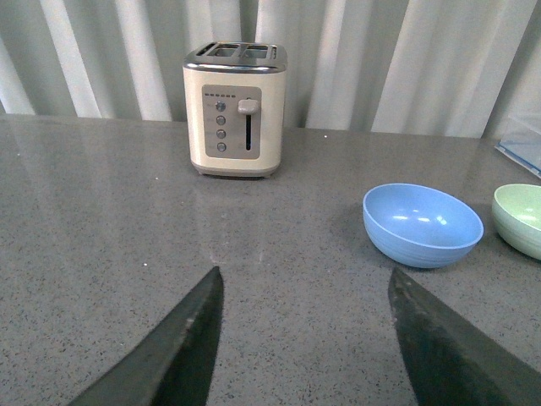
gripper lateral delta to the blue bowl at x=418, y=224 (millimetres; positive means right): +185
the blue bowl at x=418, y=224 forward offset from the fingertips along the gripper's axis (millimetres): 292
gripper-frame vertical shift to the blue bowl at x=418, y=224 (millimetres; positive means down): +169
